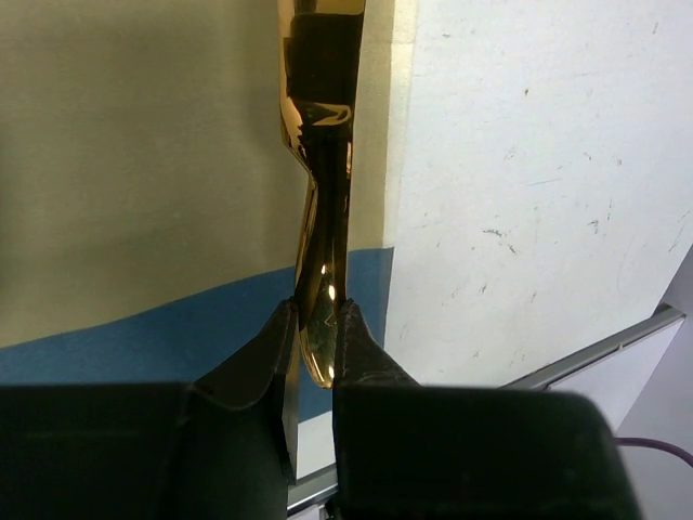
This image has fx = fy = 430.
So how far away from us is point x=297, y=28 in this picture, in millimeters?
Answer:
91 mm
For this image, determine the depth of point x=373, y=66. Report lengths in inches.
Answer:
5.3 in
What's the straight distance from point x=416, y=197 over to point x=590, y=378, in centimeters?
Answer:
31.4 cm
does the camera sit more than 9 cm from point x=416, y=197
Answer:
yes
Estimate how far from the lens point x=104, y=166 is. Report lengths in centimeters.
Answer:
11.3 cm
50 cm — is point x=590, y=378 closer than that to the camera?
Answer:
yes
